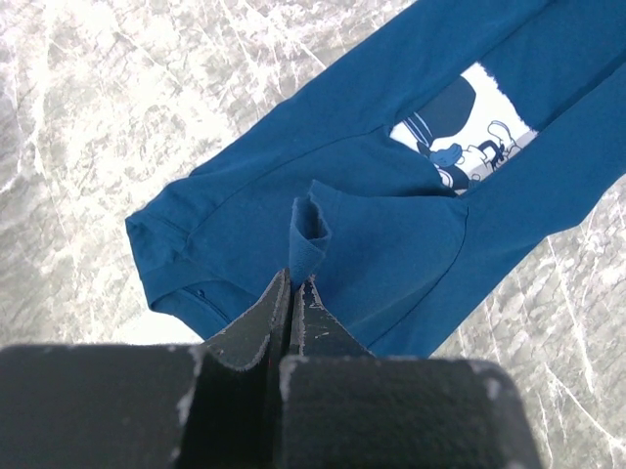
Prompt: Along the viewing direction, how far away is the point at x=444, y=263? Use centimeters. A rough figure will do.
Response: ~30 centimeters

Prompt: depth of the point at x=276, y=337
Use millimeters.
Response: ~85 millimeters

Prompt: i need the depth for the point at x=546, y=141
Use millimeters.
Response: ~331 millimeters

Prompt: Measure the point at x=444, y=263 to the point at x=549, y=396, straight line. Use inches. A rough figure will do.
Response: ~6 inches

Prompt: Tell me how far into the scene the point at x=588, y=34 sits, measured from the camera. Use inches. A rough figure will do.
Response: ~14 inches

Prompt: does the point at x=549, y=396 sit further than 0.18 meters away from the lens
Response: yes

